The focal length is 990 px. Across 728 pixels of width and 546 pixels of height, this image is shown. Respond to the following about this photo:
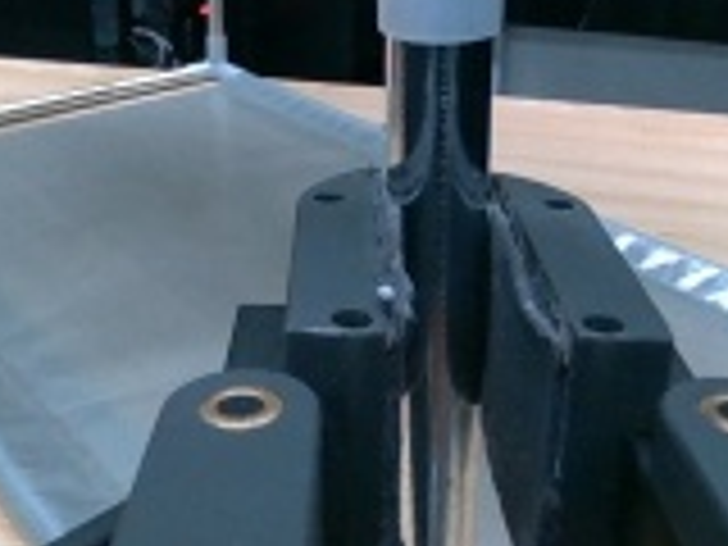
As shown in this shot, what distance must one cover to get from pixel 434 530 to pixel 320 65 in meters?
1.784

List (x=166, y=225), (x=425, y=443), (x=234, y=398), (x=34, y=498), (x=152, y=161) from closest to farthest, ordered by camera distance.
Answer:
(x=234, y=398) < (x=425, y=443) < (x=34, y=498) < (x=166, y=225) < (x=152, y=161)

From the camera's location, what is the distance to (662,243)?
1.401ft

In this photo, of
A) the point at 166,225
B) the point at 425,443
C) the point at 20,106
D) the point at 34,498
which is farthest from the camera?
the point at 20,106

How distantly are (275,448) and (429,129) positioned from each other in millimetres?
37

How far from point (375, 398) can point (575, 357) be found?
0.053ft

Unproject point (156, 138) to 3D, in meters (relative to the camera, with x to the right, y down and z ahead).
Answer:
(-0.113, -0.073, 0.535)

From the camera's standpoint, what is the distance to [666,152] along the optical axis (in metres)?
0.523

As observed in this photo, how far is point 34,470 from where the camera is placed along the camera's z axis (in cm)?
29.1

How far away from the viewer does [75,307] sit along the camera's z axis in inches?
14.72

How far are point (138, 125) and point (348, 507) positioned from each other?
50.1 cm

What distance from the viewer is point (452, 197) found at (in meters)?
0.094

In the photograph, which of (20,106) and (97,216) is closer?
(97,216)

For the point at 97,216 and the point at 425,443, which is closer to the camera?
the point at 425,443

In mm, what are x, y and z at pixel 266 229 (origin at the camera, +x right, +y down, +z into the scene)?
(-43, -19, 434)

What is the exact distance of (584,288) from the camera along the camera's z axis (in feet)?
0.272

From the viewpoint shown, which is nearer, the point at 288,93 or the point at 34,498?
the point at 34,498

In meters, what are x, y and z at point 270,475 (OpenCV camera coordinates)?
(-0.006, 0.013, 0.066)

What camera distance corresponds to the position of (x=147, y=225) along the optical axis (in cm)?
43.9

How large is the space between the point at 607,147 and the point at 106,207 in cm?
26.1

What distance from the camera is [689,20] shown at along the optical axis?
1.855 meters

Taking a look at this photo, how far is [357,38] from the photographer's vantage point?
171.9 centimetres

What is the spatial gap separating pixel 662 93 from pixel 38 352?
155.1 cm
